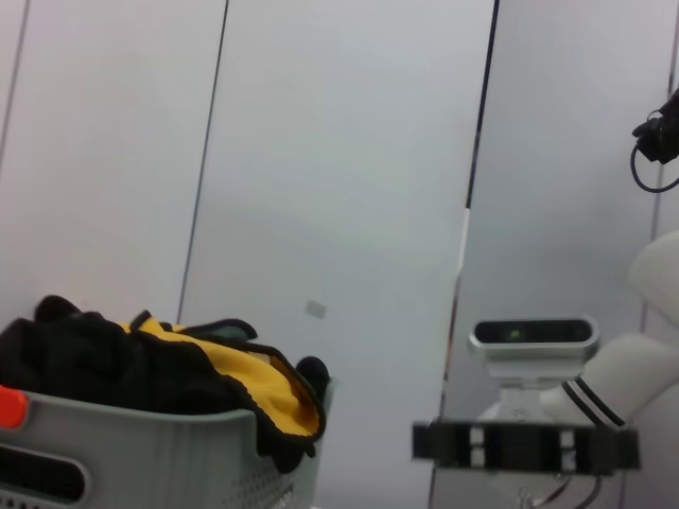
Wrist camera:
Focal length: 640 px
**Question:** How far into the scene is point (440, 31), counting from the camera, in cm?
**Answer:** 96.2 cm

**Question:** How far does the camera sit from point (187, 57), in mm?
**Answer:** 860 mm

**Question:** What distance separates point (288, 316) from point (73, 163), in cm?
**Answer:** 39.3 cm

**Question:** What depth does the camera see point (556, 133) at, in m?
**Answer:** 1.458 m

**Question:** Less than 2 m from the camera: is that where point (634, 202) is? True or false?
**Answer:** True

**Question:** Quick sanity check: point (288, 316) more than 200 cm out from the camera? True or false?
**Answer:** False

